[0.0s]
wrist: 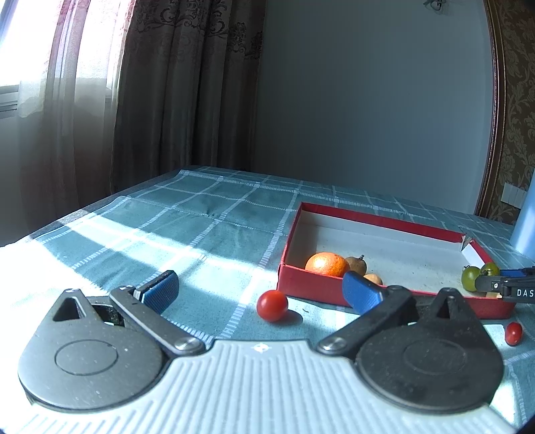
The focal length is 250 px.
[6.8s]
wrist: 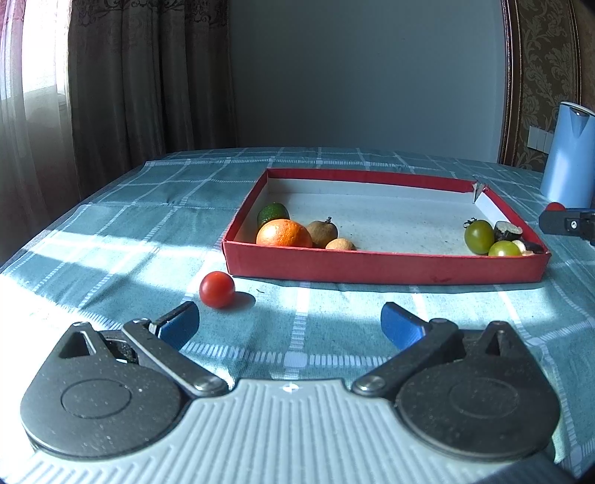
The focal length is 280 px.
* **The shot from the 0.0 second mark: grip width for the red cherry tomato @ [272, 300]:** 0.025 m.
